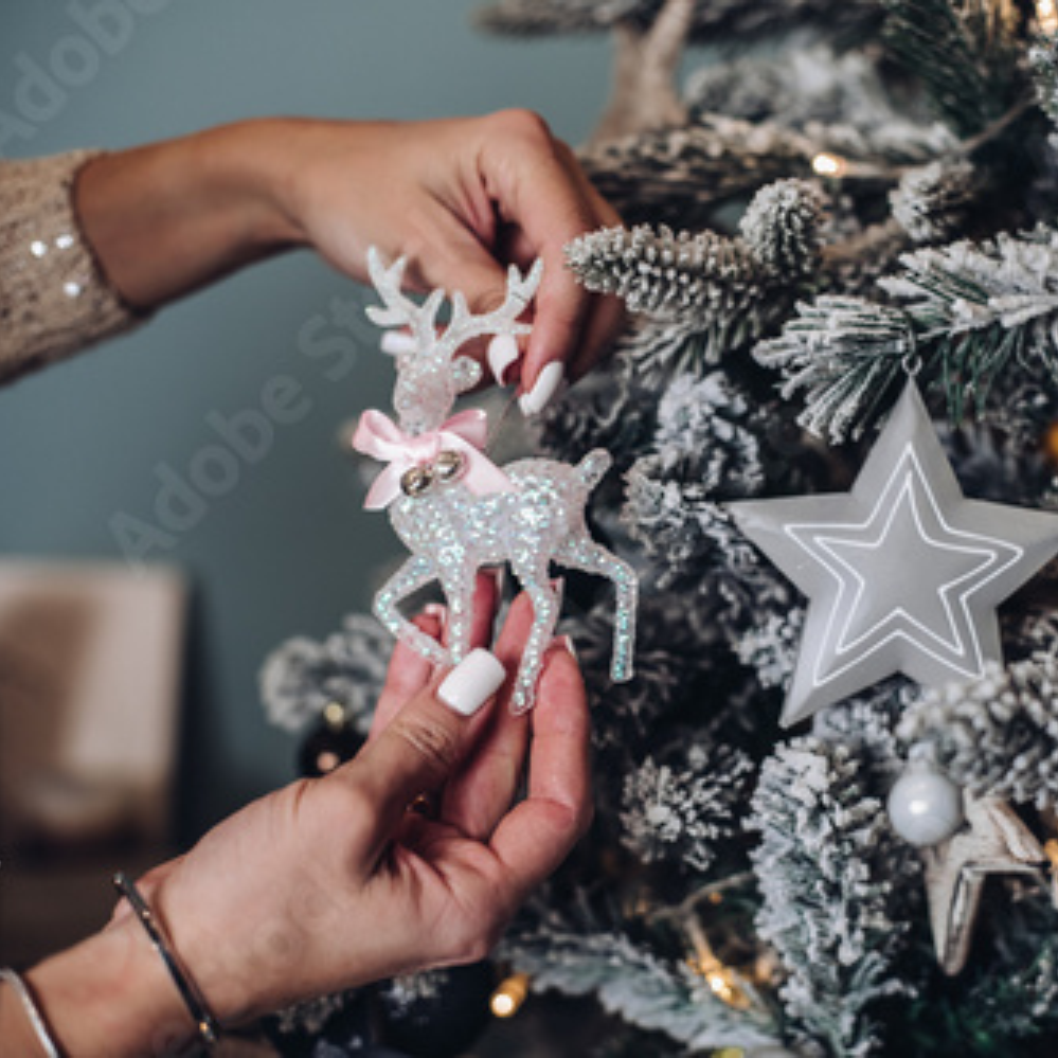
Q: Before I do anything, I need to know how wide the deer ornament located at (471,487) is. (in millimetres) A rough figure will do. Reply in plain English.
A: The deer ornament located at (471,487) measures 71 millimetres across.
Q: Compute the real length of the pink ribbon scarf on deer. (in millimetres) A rough figure will do. Reply in plain English.
A: Tip to tip, the pink ribbon scarf on deer measures about 46 millimetres.
Q: Determine the length of the deer ornament located at (471,487). (in millimetres) A rough figure will do. Reply in plain English.
A: Measured end to end, the deer ornament located at (471,487) is approximately 142 millimetres.
